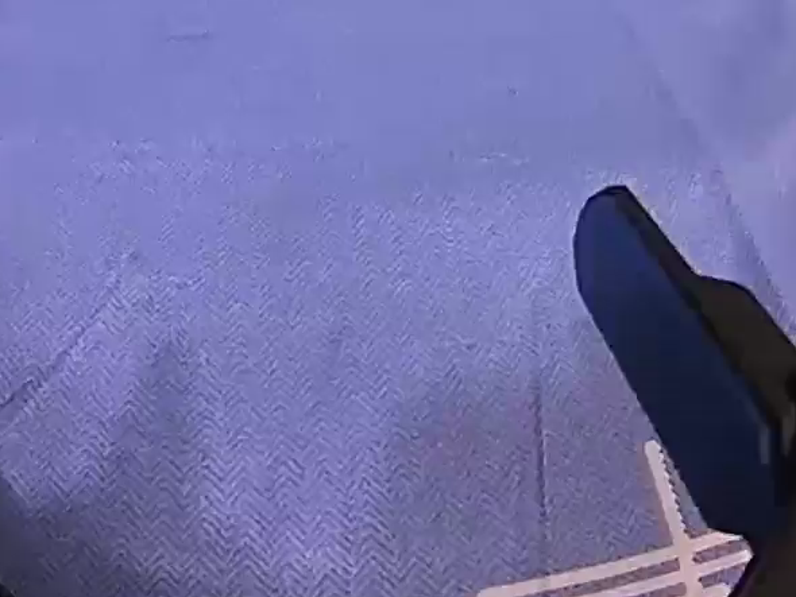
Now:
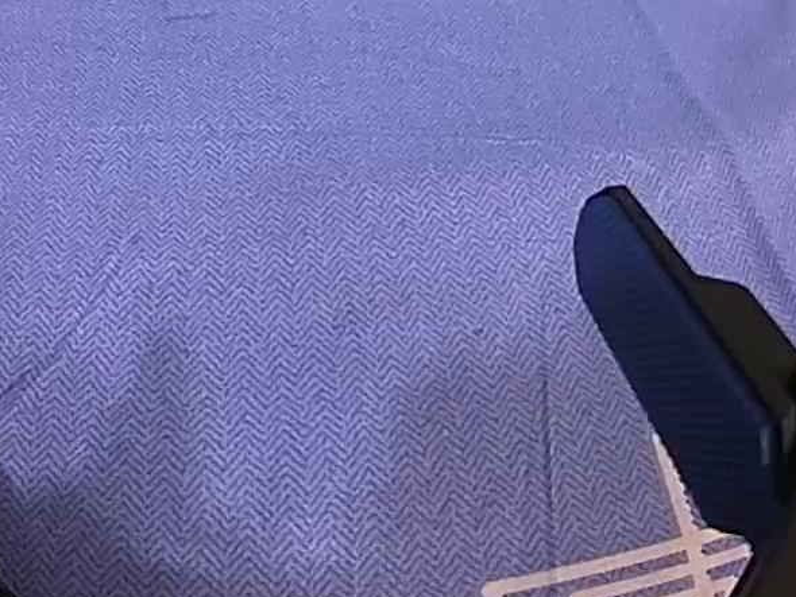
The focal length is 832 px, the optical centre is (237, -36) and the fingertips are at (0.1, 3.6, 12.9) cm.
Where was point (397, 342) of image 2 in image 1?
[392, 357]
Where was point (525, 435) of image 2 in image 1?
[518, 448]
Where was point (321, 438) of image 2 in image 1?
[318, 449]
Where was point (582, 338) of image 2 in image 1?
[574, 352]
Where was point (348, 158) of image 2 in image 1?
[344, 176]
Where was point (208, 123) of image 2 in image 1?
[206, 141]
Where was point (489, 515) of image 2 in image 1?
[482, 525]
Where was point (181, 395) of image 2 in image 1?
[180, 407]
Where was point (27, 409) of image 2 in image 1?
[29, 419]
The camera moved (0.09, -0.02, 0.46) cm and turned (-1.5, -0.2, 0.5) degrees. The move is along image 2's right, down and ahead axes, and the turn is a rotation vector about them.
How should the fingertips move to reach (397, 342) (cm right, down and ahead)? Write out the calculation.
Same point in image 1: (392, 357)
Lens distortion: too large to triangulate
Depth by eye: about 18.6 cm
Right of the camera: about 3.9 cm
Down from the camera: about 9.3 cm
From the fingertips = (right, down, depth) - fingertips = (3.9, 9.3, 18.6) - (0.1, 3.6, 12.9) = (3.8, 5.7, 5.7) cm
Between the fingers? no
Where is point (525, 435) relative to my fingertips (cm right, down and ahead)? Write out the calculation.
Same point in image 1: (518, 448)
Lens distortion: too large to triangulate
Depth by eye: about 16.1 cm
Right of the camera: about 6.6 cm
Down from the camera: about 10.9 cm
From the fingertips = (right, down, depth) - fingertips = (6.6, 10.9, 16.1) - (0.1, 3.6, 12.9) = (6.5, 7.3, 3.2) cm
Between the fingers? no
